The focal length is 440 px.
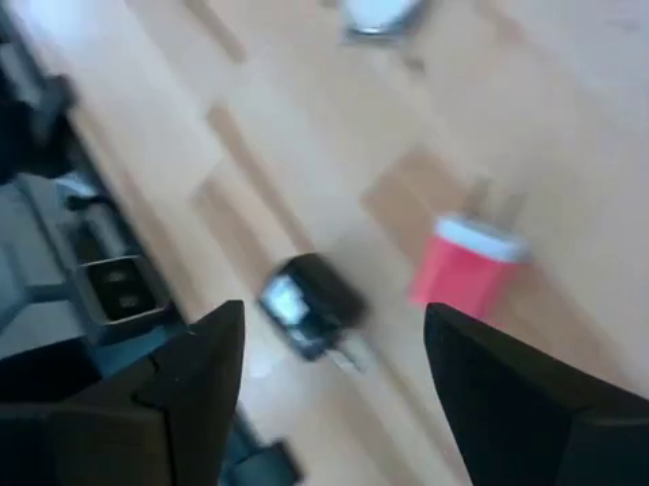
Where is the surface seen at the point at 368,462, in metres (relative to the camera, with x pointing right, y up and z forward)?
(0.022, -0.109, 0.219)

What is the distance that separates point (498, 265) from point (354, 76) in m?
0.10

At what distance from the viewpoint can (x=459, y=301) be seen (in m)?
0.16

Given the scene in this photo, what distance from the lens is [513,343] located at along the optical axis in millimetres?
84

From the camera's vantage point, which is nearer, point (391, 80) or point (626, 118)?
point (626, 118)

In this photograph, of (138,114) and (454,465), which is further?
(138,114)

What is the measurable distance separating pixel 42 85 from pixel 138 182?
0.14 meters

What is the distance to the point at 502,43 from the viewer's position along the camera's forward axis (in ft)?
0.55

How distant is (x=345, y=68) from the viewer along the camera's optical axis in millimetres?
201

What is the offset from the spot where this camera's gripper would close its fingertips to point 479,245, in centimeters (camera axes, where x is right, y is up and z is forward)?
(4.9, 1.8, 4.2)

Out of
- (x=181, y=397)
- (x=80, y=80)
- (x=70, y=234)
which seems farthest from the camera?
(x=80, y=80)

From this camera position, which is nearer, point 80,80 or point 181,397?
point 181,397

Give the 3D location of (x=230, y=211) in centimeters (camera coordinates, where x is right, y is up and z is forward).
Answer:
(-5.4, 1.8, 24.7)

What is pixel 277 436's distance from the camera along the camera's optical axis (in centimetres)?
24.9

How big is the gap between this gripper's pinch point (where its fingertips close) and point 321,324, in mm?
79

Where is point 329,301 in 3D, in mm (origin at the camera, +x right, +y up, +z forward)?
(2, -25, 188)

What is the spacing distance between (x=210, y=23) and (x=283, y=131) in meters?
0.08

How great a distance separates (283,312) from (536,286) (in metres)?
0.10

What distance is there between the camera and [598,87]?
0.506 feet

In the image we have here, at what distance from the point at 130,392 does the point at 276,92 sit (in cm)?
18.8

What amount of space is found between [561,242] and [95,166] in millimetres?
297

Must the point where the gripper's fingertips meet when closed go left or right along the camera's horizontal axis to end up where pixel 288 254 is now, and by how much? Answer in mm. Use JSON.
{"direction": "left", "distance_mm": 22}

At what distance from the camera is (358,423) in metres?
0.22

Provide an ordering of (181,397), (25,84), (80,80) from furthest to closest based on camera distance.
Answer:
(25,84) → (80,80) → (181,397)

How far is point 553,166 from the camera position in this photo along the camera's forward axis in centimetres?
16.4

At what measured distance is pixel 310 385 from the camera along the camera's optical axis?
232 mm

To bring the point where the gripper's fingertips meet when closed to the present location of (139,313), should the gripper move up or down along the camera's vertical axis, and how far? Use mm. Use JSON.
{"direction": "down", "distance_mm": 23}
